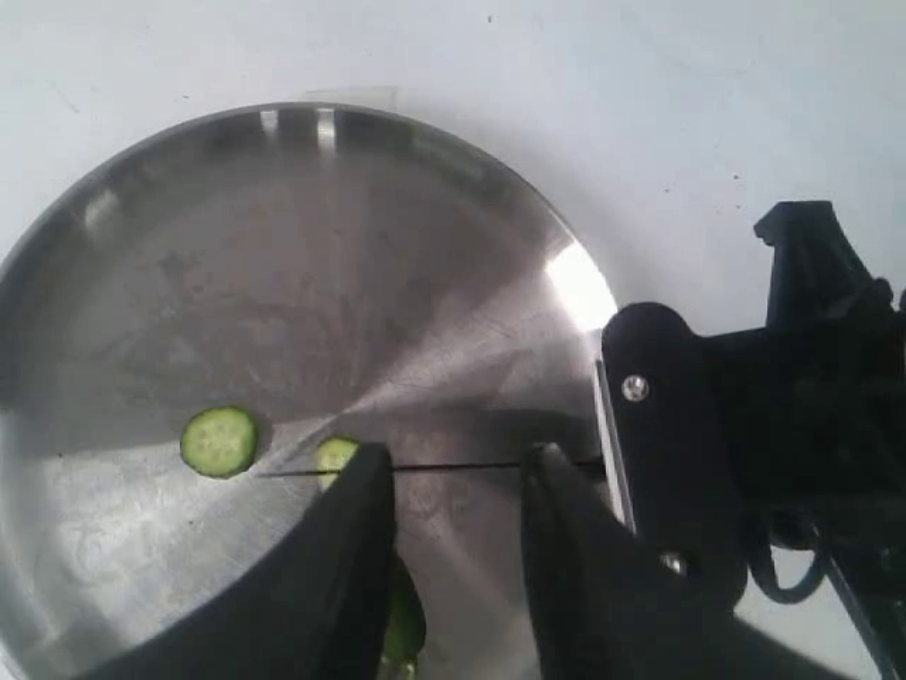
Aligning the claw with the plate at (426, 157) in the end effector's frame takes 1.2 centimetres left and 2.5 centimetres up.
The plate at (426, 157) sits 22.2 centimetres from the gripper's fingertips.
